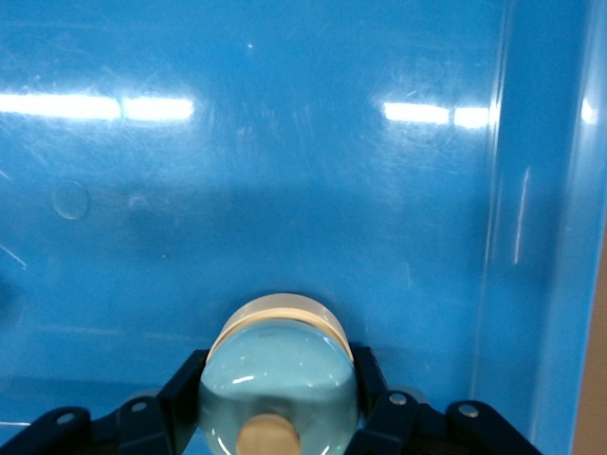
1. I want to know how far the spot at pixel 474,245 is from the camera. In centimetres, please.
I'd estimate 14.5 cm.
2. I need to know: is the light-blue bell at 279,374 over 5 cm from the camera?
Yes.
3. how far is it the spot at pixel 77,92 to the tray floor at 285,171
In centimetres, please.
About 8.9 cm, straight-line.
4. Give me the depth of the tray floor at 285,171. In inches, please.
The tray floor at 285,171 sits about 5.7 in away.
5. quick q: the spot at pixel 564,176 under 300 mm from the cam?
Yes.
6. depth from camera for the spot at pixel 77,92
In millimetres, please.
It's 145 mm away.
